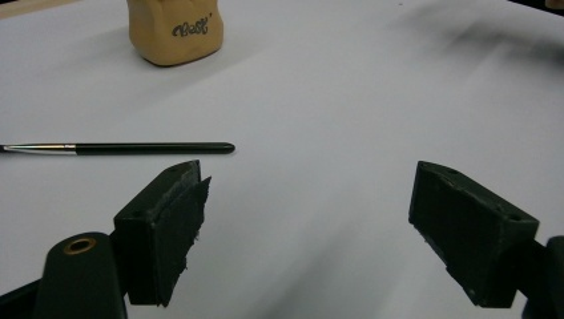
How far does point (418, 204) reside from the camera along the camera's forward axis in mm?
93

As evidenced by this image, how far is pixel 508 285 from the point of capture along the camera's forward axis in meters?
0.069

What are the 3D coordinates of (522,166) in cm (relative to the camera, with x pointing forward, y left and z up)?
(22.1, -18.6, -0.5)

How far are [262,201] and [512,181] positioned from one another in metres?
0.185

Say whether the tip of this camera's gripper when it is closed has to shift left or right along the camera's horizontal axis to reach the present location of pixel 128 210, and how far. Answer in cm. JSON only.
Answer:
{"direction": "left", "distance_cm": 4.5}

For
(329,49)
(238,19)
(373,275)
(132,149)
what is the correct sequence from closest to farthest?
(373,275), (132,149), (329,49), (238,19)

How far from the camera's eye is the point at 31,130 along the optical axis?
203mm

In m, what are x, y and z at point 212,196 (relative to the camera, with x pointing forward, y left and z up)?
(0.182, 0.044, -0.023)

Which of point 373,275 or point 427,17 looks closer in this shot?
point 373,275

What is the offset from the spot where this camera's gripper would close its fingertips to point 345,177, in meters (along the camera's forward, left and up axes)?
(0.087, -0.034, -0.005)

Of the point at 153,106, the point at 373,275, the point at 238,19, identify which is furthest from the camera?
the point at 238,19

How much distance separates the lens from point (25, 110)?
0.705ft

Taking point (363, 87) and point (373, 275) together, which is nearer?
point (373, 275)

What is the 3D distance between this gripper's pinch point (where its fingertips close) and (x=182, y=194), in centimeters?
5.0

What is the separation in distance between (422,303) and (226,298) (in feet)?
0.333

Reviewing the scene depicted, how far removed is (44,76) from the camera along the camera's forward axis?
242mm

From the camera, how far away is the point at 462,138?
235mm

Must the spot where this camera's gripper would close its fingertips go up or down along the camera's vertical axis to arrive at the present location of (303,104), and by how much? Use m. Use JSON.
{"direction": "up", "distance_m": 0.055}

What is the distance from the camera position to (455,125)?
0.246 m

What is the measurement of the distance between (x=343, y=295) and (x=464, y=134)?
0.175m

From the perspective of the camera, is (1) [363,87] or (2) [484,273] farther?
(1) [363,87]

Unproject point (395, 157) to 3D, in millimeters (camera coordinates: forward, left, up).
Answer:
(216, -85, 2)

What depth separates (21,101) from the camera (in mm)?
220

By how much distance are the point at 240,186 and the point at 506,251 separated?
5.71 inches

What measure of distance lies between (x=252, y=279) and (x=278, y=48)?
0.233m

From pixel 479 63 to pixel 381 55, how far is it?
112 mm

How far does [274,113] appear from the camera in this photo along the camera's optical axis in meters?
0.236
